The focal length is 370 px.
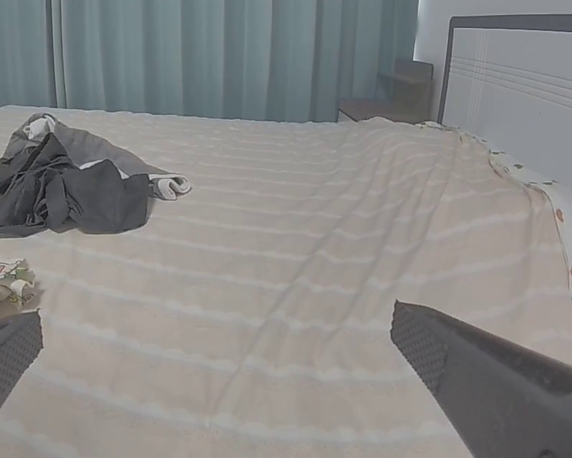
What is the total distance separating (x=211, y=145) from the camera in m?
1.10

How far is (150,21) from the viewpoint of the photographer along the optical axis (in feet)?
4.56

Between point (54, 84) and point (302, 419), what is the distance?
176.0cm

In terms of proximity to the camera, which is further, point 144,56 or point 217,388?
point 144,56

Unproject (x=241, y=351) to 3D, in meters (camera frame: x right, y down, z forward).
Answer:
(-0.049, 0.146, 0.445)

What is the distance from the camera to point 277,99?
168.0cm

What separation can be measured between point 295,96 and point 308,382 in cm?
149.1

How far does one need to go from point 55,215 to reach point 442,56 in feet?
4.95

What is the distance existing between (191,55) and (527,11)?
1.32m

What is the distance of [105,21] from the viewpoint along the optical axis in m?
1.35

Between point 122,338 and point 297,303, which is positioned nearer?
point 122,338

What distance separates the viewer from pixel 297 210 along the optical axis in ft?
2.53

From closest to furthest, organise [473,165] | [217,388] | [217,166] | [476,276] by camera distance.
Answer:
[217,388], [476,276], [473,165], [217,166]

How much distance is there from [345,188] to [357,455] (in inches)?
23.99

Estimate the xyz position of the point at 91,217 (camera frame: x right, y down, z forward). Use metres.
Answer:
(-0.334, -0.008, 0.594)

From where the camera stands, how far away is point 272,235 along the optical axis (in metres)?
0.68

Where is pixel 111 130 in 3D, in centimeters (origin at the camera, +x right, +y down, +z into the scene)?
(-60.5, -32.7, 116.1)

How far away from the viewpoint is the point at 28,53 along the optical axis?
134.2cm

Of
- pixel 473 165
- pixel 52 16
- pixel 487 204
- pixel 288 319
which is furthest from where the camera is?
pixel 52 16

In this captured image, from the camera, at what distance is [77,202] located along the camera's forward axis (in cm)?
58.5

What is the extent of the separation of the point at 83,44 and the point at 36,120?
36.36 inches

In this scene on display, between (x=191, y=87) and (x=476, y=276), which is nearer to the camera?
(x=476, y=276)

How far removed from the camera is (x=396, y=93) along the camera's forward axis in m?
1.68
